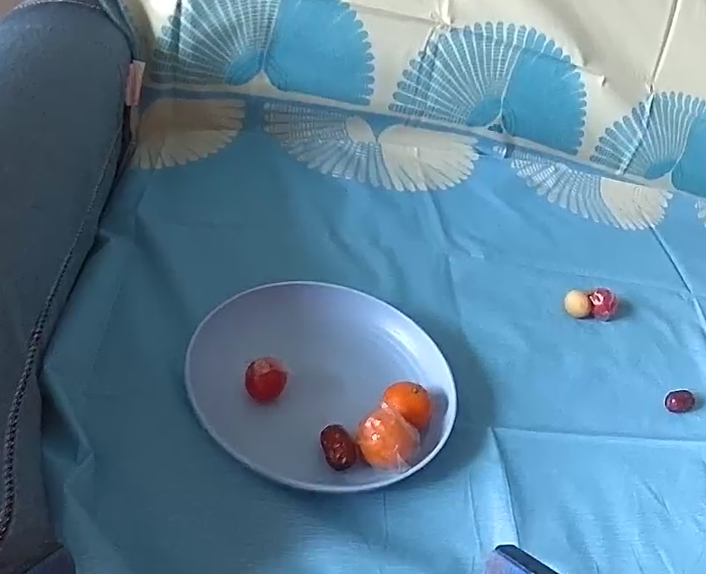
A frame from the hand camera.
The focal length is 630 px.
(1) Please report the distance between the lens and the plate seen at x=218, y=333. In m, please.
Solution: 0.464
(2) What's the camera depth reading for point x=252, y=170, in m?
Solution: 0.694
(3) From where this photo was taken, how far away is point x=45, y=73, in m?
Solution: 0.511
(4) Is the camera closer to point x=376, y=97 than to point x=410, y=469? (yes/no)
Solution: no
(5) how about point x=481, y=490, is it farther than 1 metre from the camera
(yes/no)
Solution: no
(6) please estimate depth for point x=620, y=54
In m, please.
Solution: 0.767
